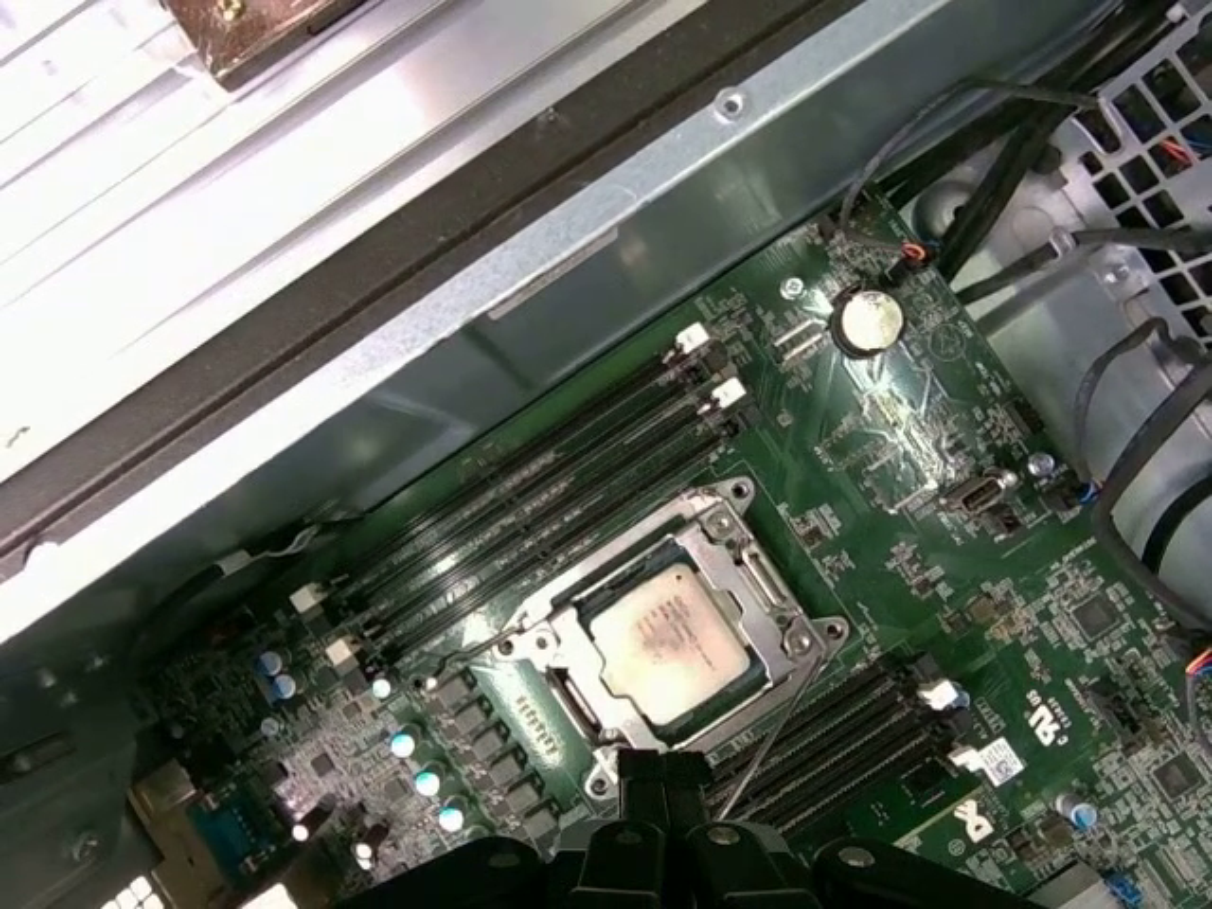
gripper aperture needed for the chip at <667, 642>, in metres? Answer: Just about 0.043m.
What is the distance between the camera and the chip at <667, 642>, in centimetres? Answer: It's about 24.2cm away.
